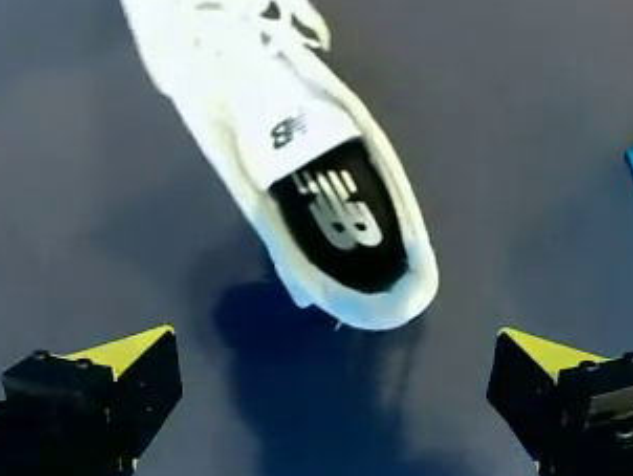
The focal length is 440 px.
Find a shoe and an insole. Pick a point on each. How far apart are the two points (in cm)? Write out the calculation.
Shoe: at (231, 36), depth ≈ 20.6 cm
Insole: at (338, 210), depth ≈ 25.1 cm
Gap across the image ≈ 10.3 cm
Depth gap = 25.1 - 20.6 = 4.5 cm
Distance = sqrt(gap across the image^2 + depth gap^2) = sqrt(10.3^2 + 4.5^2) = 11.2 cm
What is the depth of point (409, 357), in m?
0.287
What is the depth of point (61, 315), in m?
0.267
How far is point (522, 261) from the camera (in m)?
0.297
